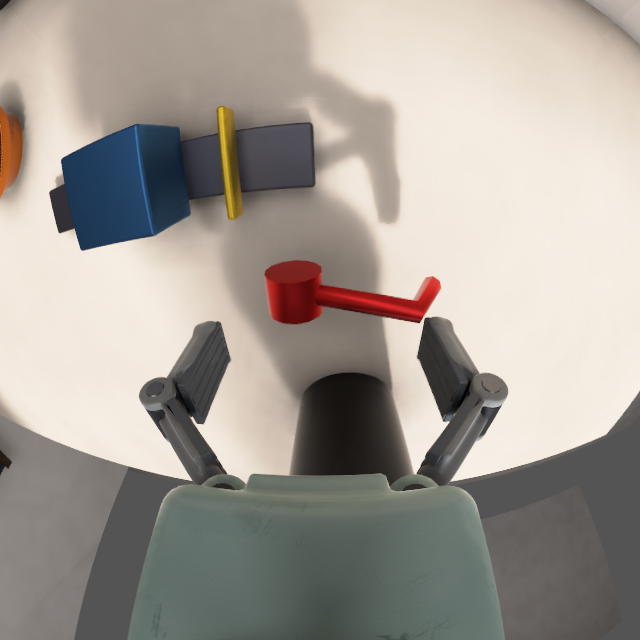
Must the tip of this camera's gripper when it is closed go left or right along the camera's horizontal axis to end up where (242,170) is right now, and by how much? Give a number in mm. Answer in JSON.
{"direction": "left", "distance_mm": 42}

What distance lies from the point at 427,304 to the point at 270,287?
0.217ft

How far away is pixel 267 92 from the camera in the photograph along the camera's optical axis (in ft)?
0.39

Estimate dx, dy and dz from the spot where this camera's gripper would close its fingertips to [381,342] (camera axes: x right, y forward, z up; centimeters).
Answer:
(4.5, 7.1, -0.8)

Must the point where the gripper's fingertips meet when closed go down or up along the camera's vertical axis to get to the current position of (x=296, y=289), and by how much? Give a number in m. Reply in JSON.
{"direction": "up", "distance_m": 0.022}

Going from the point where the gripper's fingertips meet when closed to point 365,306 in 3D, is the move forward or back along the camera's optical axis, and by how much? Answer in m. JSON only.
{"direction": "back", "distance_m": 0.022}

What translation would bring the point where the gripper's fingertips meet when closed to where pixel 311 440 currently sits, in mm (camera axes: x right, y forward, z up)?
(-7, 41, -71)

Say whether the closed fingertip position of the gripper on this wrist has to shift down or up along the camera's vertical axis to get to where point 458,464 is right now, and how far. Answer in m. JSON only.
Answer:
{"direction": "down", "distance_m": 0.035}

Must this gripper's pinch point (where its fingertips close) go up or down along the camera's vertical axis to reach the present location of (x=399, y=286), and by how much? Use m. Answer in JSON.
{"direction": "up", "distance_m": 0.031}

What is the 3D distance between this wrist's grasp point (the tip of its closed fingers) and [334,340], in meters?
0.07

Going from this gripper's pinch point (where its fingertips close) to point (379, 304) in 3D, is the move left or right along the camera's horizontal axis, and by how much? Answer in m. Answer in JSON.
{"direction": "right", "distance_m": 0.023}

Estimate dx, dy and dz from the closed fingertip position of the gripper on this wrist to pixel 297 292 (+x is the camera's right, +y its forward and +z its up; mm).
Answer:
(-11, -20, 21)

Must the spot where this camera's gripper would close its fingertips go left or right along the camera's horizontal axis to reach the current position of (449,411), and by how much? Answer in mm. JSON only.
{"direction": "right", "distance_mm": 50}

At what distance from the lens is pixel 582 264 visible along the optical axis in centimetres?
16.2

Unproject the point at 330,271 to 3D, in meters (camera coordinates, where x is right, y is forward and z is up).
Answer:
(0.007, 0.178, 0.031)

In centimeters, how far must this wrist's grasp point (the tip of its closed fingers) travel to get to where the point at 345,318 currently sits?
6.4

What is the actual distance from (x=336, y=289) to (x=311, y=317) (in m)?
0.02

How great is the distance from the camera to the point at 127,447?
0.33 m

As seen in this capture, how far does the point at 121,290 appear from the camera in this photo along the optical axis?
0.19 m
